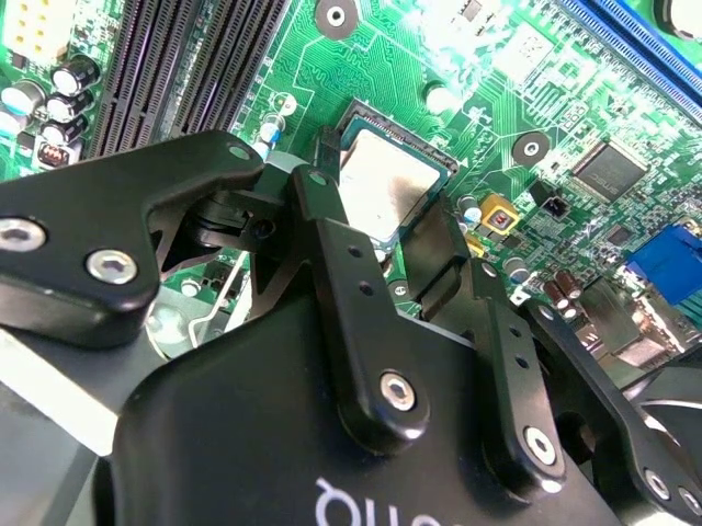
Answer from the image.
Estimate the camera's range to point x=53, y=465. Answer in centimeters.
Approximately 21.0 centimeters

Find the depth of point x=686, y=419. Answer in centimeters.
Approximately 13.1 centimeters

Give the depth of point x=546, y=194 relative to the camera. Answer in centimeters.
Approximately 15.0 centimeters

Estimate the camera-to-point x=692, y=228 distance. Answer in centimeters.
Approximately 16.2 centimeters

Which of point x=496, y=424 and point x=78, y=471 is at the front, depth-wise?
Point x=496, y=424

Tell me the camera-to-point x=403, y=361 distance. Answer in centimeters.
Approximately 7.2 centimeters

